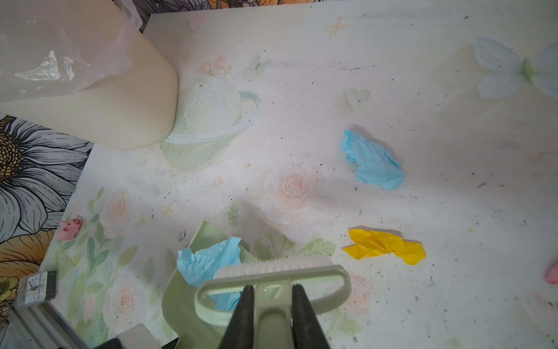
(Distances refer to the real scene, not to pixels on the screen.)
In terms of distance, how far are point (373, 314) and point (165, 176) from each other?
0.405m

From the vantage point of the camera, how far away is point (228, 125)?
36.5 cm

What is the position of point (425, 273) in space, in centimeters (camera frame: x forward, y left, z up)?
(22.5, -17.5, -9.6)

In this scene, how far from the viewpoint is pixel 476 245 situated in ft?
0.708

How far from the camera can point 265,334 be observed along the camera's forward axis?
2.58 inches

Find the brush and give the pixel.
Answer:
[272, 268]

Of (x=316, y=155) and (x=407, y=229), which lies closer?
(x=407, y=229)

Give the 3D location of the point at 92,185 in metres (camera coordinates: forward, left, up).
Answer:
(0.461, 0.428, -0.001)

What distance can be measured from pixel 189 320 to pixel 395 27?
488 millimetres

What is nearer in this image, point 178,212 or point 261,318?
point 261,318

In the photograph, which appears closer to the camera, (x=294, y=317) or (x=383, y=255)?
(x=294, y=317)

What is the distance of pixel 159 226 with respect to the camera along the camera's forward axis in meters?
0.369

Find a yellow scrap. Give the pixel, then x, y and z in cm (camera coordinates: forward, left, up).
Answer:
(384, 246), at (23.4, -13.3, -6.9)

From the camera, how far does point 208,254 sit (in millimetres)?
237

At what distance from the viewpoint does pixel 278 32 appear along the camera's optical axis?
0.372m

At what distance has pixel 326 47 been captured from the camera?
0.331 m

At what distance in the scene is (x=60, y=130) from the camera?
33.2 cm

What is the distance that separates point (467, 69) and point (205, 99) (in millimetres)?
417

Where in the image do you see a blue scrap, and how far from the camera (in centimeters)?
(373, 163), 25.2 centimeters

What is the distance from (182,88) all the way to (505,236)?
22.03 inches
